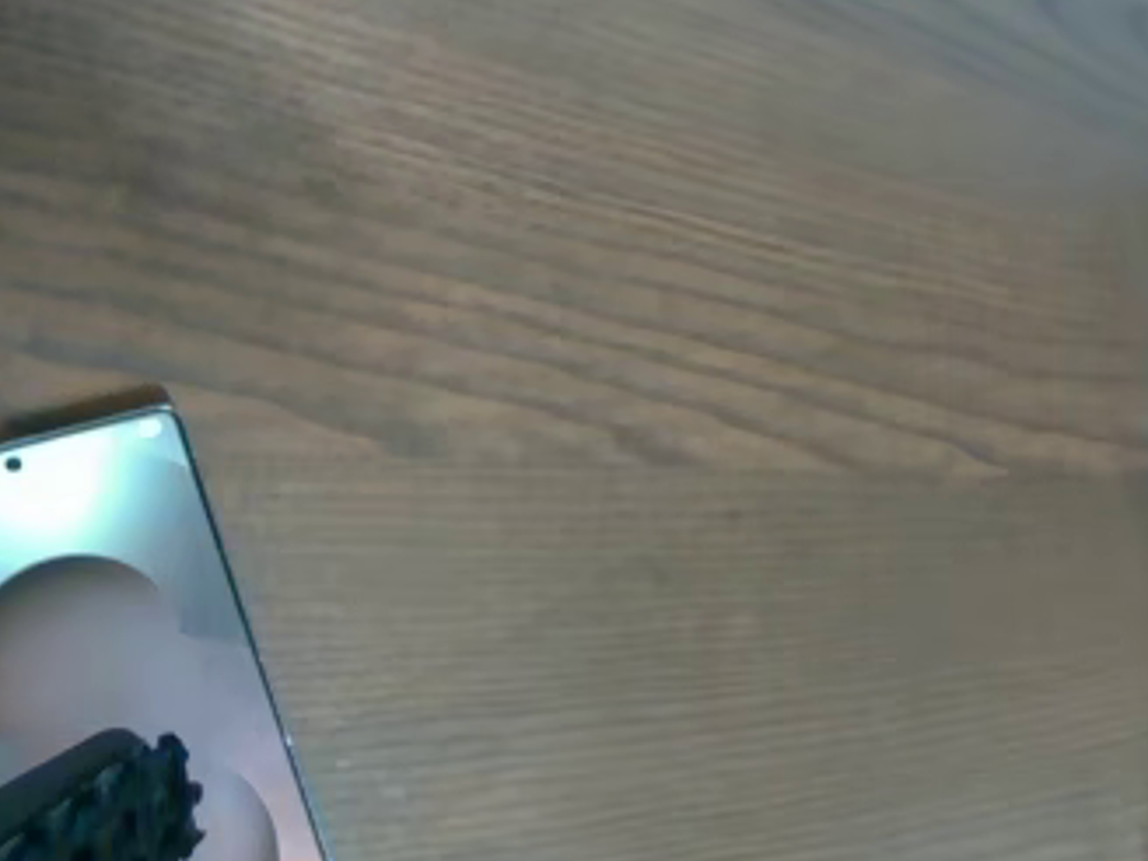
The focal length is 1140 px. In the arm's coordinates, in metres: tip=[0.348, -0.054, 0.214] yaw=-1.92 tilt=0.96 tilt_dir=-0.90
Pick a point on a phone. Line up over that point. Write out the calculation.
Phone: at (29, 568)
Where the gripper would land: (94, 769)
Error right in the picture ≈ -0.022 m
Error up in the picture ≈ 0.044 m
Picture right, in the arm's axes = (cos(yaw), sin(yaw)) = (cos(-1.92), sin(-1.92)) = (-0.342, -0.940)
Picture up, in the arm's axes = (-sin(yaw), cos(yaw)) = (0.940, -0.342)
Move = error right × picture right + error up × picture up = -0.022 × (-0.342, -0.940) + 0.044 × (0.940, -0.342) = (0.049, 0.006) m
Goal = tip + move = (0.348, -0.054) + (0.049, 0.006) = (0.397, -0.048) m
Distance to move = √(0.049² + 0.006²) = 0.049 m
Lined up before the move (within 0.02 m)? 0.049 ≥ 0.02, so no
